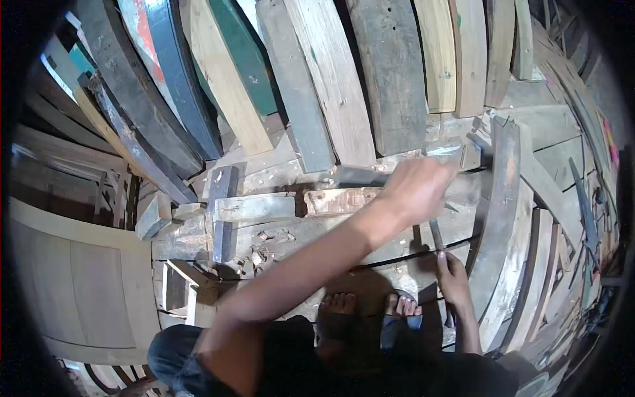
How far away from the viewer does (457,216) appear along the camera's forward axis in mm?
484

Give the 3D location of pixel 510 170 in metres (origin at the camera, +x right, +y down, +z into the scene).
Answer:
(0.537, -0.074, 0.386)

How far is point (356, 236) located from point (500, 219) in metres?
0.474

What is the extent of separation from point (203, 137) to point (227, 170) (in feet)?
0.561

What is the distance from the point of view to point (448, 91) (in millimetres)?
465

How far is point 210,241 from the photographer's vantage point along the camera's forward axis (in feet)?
2.279

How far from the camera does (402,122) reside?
0.458 metres

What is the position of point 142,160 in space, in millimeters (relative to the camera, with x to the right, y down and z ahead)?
(-670, -134, 527)

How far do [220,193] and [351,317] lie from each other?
577 millimetres

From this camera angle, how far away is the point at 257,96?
0.640 meters

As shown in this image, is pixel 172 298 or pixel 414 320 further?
pixel 172 298

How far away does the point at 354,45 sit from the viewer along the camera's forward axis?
0.392 m

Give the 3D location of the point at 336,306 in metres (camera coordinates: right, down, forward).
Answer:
(0.038, 0.297, 0.492)

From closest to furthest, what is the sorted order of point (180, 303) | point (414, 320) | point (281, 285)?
point (281, 285) < point (414, 320) < point (180, 303)

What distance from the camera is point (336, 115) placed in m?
0.450

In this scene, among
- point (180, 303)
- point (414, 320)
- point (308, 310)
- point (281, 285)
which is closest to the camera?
point (281, 285)

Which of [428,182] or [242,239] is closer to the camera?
[428,182]

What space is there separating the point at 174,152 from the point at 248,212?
0.392 meters

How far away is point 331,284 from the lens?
53.3 centimetres

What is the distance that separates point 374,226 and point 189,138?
2.329ft

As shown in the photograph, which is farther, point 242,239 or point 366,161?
point 242,239

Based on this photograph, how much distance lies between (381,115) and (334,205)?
0.247 m

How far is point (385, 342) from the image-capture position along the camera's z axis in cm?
37.9
